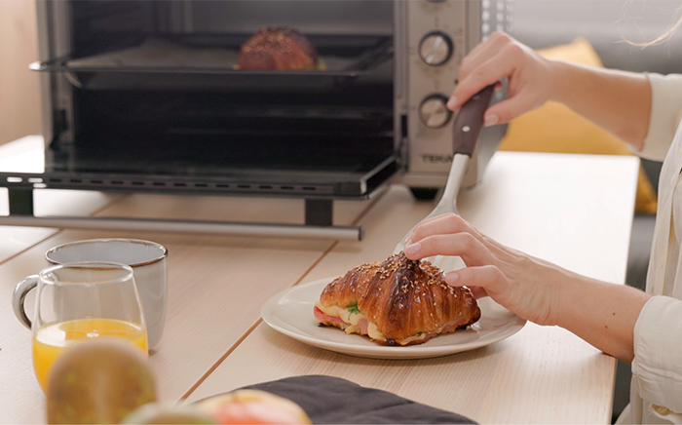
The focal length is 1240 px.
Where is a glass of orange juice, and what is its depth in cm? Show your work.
Location: (82, 310)
Edges: (31, 330), (136, 288)
Size in the image = √((136 - 31)² + (330 - 288)²) = 113 px
Real size ≈ 8.1 cm
Distance = focal length × real size / size in the image = 1240 × 8.1 / 113 = 88.9 cm
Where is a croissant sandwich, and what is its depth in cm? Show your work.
Location: (396, 301)
Edges: (316, 303), (477, 305)
Size in the image = √((477 - 316)² + (305 - 303)²) = 161 px
Real size ≈ 13.3 cm
Distance = focal length × real size / size in the image = 1240 × 13.3 / 161 = 102.4 cm
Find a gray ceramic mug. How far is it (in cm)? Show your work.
Location: (124, 254)
Edges: (22, 280), (165, 282)
Size in the image = √((165 - 22)² + (282 - 280)²) = 143 px
Real size ≈ 11.6 cm
Distance = focal length × real size / size in the image = 1240 × 11.6 / 143 = 100.6 cm
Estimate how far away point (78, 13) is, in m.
1.541
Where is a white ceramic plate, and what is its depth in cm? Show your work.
Location: (334, 339)
Edges: (262, 316), (519, 329)
Size in the image = √((519 - 262)² + (329 - 316)²) = 257 px
Real size ≈ 21.7 cm
Distance = focal length × real size / size in the image = 1240 × 21.7 / 257 = 104.7 cm
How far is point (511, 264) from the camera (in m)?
1.049
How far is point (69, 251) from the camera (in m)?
1.023
